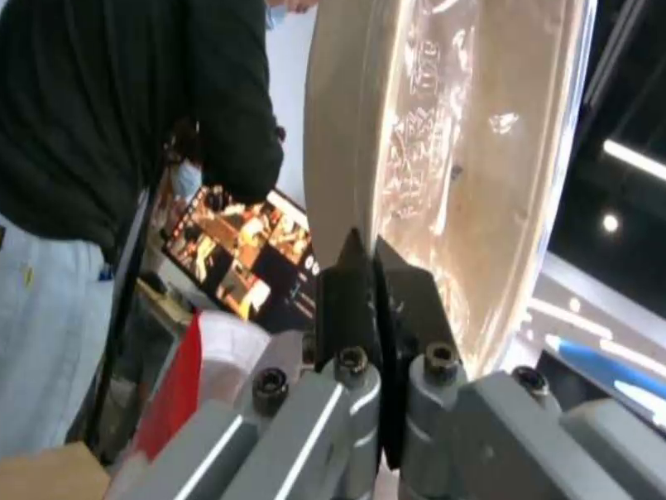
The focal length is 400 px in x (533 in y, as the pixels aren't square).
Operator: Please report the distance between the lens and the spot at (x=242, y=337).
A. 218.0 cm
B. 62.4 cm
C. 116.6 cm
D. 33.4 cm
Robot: D.
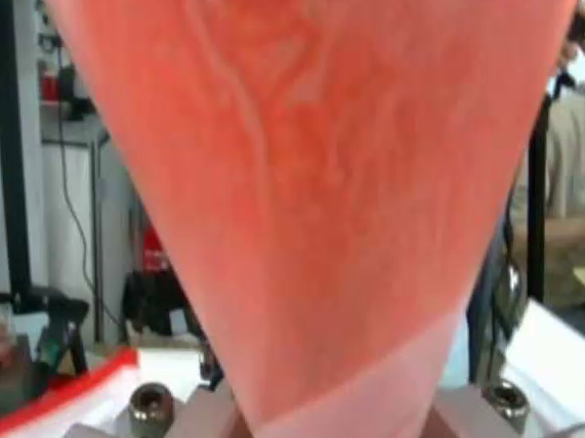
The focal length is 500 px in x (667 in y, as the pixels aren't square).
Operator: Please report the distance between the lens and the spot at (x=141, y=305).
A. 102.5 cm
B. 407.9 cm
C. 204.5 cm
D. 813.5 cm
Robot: C.
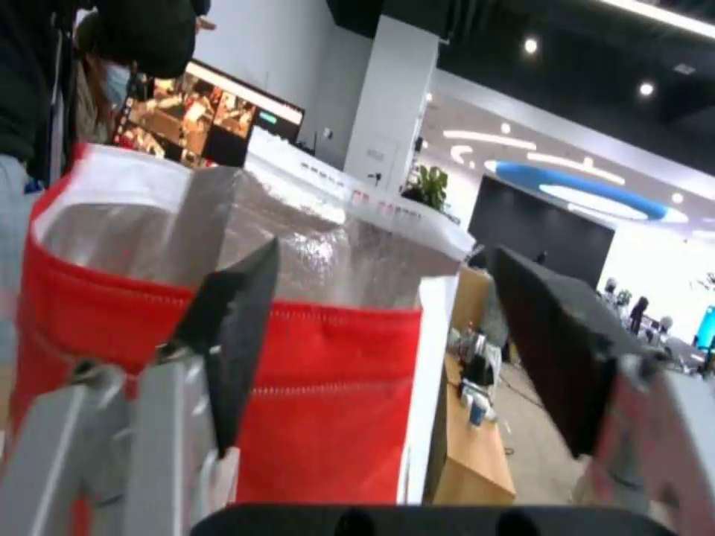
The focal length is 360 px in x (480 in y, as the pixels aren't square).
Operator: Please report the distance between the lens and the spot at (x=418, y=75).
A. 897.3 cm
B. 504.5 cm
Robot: B.
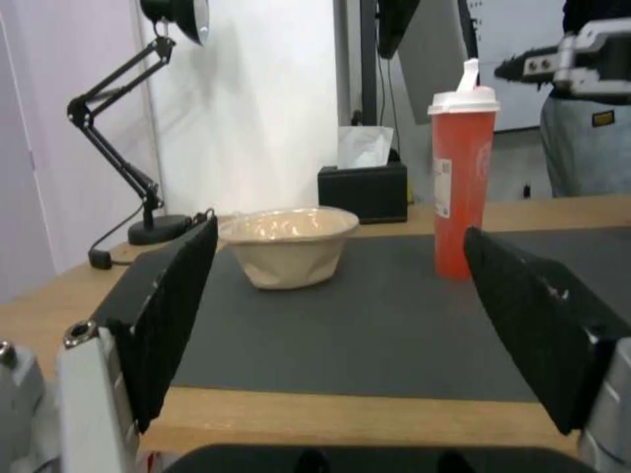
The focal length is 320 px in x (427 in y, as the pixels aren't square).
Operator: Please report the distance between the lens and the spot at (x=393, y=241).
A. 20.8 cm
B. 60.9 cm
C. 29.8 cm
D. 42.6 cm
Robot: B.
